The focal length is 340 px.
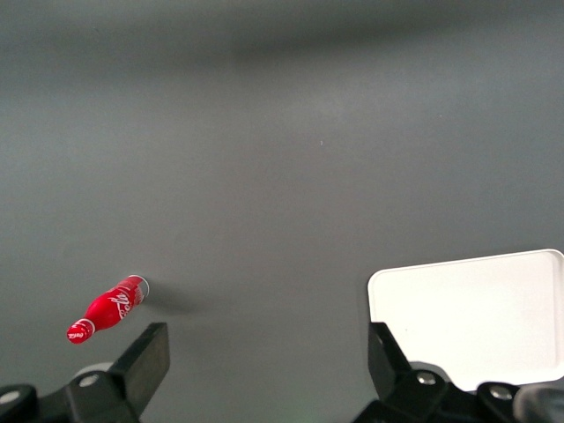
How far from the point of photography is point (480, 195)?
62.7cm

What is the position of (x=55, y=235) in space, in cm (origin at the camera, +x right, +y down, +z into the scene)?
(-42.9, 4.4, 62.5)

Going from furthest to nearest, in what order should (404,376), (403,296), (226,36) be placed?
(403,296) > (226,36) > (404,376)

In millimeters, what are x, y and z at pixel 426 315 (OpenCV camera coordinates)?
(269, 198, 644)

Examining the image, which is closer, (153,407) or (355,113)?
(355,113)

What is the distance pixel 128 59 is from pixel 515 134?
710 mm

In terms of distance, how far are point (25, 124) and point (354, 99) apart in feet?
1.933

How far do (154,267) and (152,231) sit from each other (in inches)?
2.70

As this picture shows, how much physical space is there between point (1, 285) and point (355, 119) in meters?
0.728

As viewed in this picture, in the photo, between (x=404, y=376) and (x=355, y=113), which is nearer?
(x=404, y=376)

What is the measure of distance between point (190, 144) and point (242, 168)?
10.2cm

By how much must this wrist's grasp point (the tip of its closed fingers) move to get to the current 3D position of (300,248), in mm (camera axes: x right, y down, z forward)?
(36, 15, 478)

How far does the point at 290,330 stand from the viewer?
0.650 m

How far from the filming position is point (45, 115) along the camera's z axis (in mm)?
600

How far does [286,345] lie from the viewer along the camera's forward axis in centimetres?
65.3

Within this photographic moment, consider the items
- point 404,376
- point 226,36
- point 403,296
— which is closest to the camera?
point 404,376

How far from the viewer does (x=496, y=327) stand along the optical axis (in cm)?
64.9

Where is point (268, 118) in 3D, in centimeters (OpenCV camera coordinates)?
(-3.2, -16.7, 60.7)

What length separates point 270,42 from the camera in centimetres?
59.3

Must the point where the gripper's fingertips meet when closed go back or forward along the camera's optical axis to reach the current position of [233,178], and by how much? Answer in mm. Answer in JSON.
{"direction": "forward", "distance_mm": 463}

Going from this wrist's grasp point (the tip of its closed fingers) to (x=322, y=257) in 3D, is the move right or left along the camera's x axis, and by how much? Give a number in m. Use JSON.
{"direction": "right", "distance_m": 0.077}

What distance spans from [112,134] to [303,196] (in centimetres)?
36.2

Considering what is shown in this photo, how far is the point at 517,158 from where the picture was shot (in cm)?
62.2

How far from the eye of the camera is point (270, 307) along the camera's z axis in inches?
25.39

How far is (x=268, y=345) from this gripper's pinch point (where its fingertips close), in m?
0.539

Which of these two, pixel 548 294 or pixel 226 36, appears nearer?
pixel 226 36

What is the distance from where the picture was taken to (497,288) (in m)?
0.641
